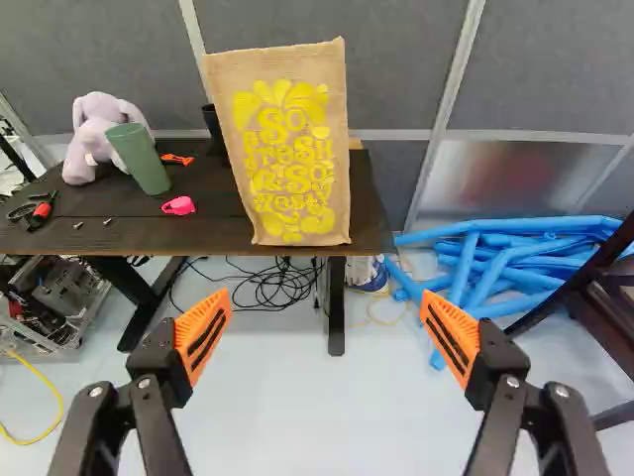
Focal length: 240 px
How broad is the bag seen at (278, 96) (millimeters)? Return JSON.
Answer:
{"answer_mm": 204}
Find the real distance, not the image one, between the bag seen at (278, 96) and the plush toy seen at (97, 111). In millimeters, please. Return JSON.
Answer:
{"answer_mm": 732}
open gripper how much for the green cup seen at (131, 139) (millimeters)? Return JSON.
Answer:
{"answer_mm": 78}
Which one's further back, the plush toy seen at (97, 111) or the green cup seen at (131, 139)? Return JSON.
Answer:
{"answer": "plush toy"}
